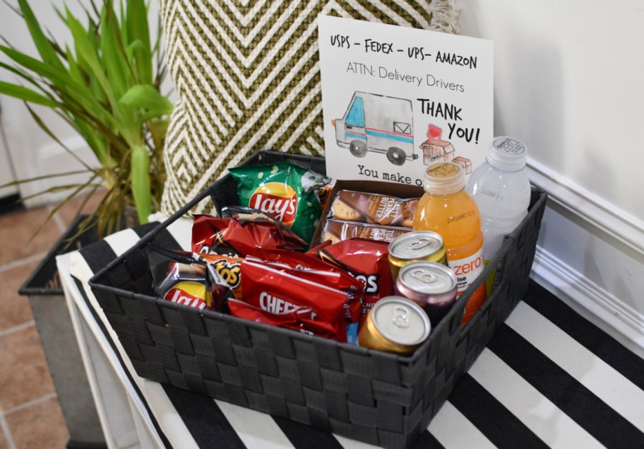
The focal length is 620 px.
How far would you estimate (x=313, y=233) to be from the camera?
3.03 ft

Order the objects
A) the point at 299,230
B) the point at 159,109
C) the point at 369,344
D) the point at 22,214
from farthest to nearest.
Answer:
the point at 22,214
the point at 159,109
the point at 299,230
the point at 369,344

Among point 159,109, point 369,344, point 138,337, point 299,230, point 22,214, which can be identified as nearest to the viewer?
point 369,344

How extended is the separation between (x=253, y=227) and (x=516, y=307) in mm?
388

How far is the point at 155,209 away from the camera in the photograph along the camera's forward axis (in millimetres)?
1428

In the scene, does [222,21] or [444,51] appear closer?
[444,51]

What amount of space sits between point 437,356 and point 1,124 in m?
2.17

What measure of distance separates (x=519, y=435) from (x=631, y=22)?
486 millimetres

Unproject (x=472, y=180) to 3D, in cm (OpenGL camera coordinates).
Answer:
(20, 6, -81)

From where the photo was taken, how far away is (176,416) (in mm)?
771

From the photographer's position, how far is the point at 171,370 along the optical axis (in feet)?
2.58

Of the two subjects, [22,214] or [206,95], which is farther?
[22,214]

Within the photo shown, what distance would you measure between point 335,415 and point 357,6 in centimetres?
56

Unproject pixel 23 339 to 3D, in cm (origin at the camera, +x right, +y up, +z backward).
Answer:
(-93, -36, -193)

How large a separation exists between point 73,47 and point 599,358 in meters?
2.00

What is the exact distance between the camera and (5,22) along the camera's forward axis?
2078 mm

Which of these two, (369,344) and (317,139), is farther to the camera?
(317,139)

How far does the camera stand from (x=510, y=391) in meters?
0.76

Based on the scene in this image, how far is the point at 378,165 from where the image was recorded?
3.05ft

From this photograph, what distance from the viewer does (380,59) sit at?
863 mm

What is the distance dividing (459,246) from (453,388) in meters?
0.18

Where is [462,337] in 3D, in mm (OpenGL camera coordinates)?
(162, -130, -714)

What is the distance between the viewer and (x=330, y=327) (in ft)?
2.26
